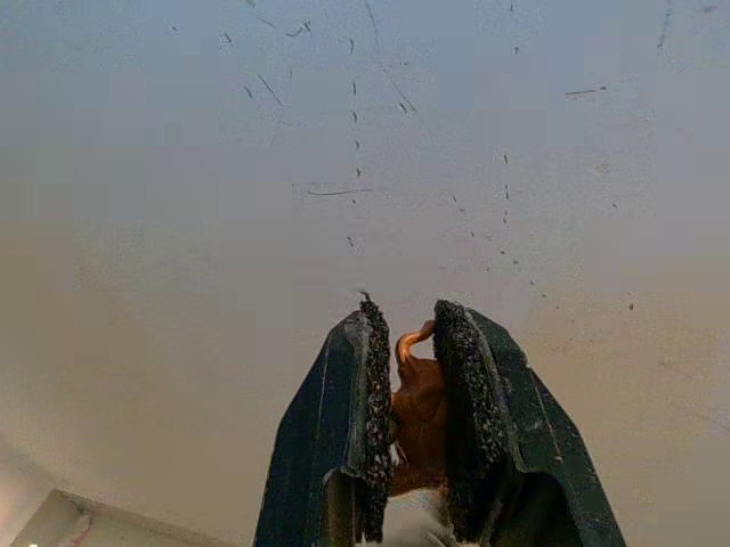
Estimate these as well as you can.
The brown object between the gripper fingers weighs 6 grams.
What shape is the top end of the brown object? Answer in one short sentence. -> It is curved over like a hook.
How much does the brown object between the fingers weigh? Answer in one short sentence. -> It weighs 6 grams.
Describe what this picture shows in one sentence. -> Two dark gripper fingers with rough, speckled inner pads are on either side of a shiny brown object, in front of a pale, scuffed surface.
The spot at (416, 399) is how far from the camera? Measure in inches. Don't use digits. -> four inches
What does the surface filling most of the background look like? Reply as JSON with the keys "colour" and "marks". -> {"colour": "pale grey to beige", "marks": "small dark scratches and specks"}
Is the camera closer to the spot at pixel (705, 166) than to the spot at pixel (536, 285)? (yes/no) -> yes
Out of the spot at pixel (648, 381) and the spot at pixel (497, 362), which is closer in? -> the spot at pixel (497, 362)
